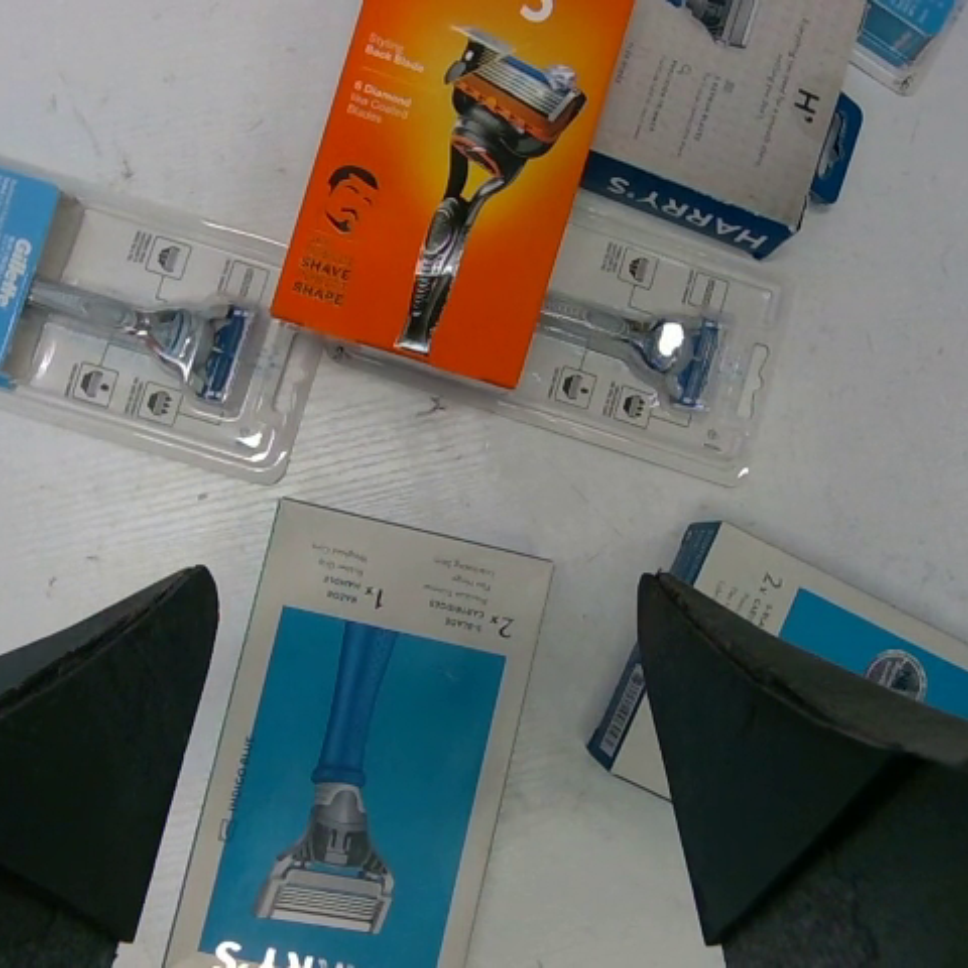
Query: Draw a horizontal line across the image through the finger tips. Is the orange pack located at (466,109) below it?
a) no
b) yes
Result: a) no
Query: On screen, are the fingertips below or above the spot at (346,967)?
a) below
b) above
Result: b) above
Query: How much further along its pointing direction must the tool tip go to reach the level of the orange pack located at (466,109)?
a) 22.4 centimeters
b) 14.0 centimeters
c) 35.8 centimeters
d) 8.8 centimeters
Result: a) 22.4 centimeters
